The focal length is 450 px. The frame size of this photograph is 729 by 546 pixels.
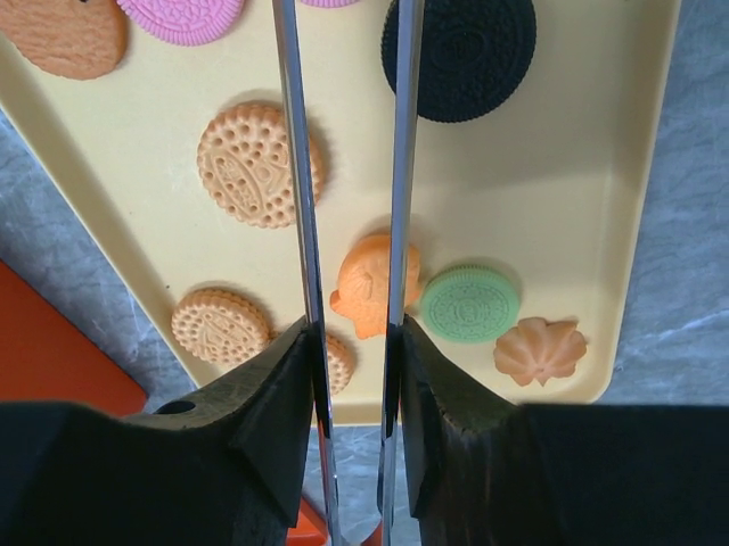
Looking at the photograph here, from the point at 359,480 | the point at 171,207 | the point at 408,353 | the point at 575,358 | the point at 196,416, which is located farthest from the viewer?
the point at 359,480

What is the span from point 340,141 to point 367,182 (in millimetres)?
19

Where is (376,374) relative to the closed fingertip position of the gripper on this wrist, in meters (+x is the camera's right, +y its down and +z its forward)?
(0.007, 0.040, 0.101)

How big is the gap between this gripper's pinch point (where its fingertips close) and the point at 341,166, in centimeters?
6.4

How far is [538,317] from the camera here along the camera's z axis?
211 millimetres

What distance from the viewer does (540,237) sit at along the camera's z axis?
0.601 ft

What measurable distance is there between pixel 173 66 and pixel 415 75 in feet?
0.31

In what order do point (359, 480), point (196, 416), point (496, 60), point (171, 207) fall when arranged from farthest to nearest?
point (359, 480) → point (171, 207) → point (496, 60) → point (196, 416)

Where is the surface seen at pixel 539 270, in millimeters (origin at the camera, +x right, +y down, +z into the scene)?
(72, 0, 194)

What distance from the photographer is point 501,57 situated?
133 mm

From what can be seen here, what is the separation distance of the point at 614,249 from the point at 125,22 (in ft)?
0.65

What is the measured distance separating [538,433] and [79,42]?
0.18m

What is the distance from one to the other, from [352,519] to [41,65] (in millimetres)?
378

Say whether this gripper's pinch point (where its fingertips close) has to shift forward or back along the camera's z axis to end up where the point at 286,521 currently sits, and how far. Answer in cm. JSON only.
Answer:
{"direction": "back", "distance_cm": 6.0}

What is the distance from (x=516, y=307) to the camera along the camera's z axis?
19.8 cm

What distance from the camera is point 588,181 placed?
166 millimetres

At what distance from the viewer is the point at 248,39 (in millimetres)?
147

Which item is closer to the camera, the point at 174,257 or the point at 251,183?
the point at 251,183

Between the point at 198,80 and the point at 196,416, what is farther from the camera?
the point at 198,80

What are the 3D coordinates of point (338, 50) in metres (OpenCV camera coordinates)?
(-0.011, -0.072, 0.146)

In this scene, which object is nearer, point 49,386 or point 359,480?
point 49,386

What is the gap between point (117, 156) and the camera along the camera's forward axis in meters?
0.18

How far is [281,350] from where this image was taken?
0.11 m

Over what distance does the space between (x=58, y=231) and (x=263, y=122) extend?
0.428 ft

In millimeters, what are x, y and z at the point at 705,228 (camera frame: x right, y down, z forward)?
(132, -17, 176)

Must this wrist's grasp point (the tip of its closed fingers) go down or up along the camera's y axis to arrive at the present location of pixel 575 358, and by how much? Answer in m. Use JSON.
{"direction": "down", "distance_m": 0.024}

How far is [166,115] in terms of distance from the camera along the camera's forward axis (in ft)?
0.55
